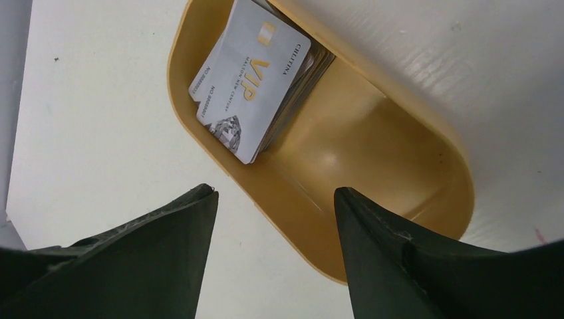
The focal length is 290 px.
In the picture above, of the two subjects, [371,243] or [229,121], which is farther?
[229,121]

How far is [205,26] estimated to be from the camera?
0.18m

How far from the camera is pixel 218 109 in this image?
0.19 m

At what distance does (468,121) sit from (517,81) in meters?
0.03

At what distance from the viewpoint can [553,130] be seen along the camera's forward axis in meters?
0.13

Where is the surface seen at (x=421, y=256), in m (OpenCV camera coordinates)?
(0.031, 0.021, 0.062)

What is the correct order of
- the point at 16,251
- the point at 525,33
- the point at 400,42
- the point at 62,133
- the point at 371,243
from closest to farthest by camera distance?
the point at 16,251
the point at 371,243
the point at 525,33
the point at 400,42
the point at 62,133

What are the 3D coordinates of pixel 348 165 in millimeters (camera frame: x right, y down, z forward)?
(44, 5, 184)

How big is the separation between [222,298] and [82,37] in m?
0.32

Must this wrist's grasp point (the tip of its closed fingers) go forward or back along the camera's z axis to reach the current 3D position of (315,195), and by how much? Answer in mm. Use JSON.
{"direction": "forward", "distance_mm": 52}

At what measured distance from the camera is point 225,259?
0.27m

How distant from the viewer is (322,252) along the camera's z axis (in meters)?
0.17

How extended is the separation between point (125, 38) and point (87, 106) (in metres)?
0.12

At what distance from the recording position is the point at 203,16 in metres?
0.18

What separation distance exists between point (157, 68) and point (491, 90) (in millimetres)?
255

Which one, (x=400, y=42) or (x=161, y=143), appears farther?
(x=161, y=143)

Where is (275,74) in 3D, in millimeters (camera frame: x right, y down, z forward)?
(-3, -47, 161)

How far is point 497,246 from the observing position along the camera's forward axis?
15.2 cm

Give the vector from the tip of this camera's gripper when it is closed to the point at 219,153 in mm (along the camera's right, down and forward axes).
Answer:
(-38, -22, 43)

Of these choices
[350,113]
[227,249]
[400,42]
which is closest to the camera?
[400,42]

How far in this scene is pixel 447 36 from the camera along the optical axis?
0.470ft

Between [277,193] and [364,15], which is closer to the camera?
[364,15]

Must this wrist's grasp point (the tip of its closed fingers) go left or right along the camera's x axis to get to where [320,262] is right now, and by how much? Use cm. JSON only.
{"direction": "right", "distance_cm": 2.6}

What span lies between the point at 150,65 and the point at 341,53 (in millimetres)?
206

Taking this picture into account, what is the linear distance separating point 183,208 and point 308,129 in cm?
10.8

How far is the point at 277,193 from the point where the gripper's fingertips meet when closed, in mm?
43

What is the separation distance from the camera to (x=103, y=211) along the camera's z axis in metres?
0.39
